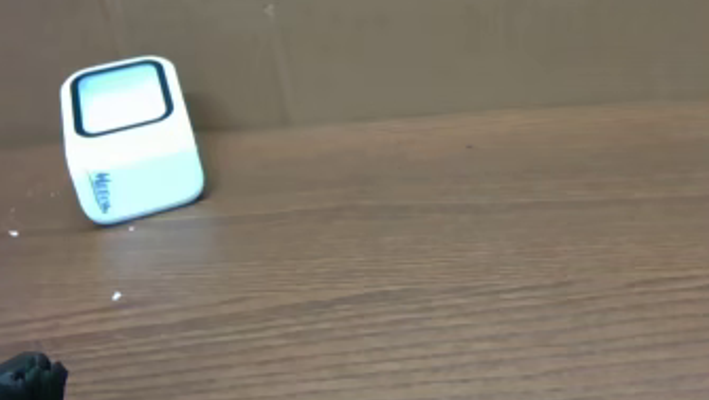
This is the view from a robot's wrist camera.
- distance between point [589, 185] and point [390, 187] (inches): 6
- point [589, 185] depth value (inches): 19
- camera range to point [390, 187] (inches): 21
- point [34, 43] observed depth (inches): 26
